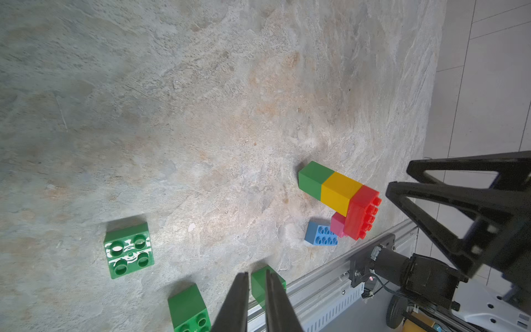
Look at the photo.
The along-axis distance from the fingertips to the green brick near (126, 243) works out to 51 mm.
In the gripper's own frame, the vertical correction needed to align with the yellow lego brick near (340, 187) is 33 mm down.
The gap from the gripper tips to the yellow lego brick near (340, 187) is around 181 mm.
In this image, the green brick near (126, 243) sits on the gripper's left.
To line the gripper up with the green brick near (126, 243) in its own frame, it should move 109 mm left and 30 mm down.
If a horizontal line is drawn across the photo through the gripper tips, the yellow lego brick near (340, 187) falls above it.
